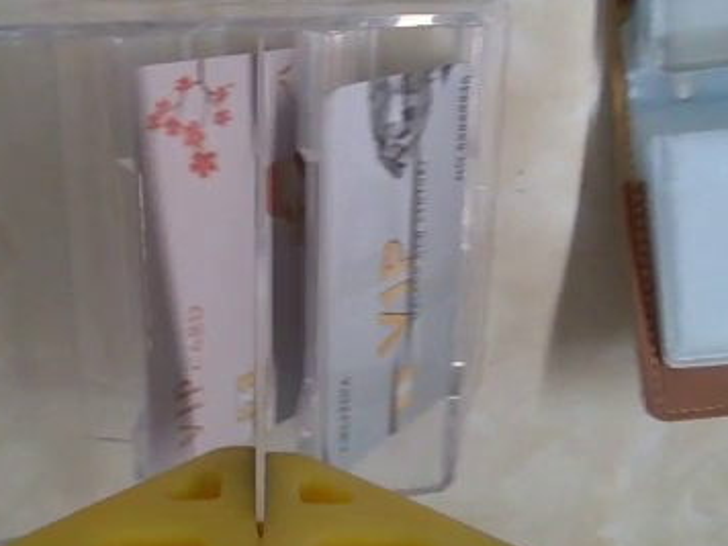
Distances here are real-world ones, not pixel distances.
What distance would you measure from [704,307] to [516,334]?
0.047 m

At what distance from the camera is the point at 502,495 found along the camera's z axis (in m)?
0.244

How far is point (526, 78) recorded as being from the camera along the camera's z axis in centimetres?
19.9

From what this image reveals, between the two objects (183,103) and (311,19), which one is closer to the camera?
(183,103)

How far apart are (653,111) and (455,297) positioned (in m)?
0.065

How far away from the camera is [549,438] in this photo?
239 mm

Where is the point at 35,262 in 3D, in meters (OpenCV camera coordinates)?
(-0.085, -0.002, 0.200)

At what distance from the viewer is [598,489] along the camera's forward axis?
247 mm

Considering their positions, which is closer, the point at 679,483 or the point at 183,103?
the point at 183,103

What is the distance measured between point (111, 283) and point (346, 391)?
71 mm

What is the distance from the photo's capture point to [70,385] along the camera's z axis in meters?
0.214

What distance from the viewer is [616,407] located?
0.238 meters

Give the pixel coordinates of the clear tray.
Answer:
(7, 258)

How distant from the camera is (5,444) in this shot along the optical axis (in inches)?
8.61

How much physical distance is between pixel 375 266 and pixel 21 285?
3.75 inches

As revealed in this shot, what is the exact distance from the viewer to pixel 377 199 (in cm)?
16.8

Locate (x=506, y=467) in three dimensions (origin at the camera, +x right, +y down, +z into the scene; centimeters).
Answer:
(3.9, 5.5, 24.1)

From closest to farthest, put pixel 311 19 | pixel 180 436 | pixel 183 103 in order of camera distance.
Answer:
pixel 183 103 < pixel 180 436 < pixel 311 19
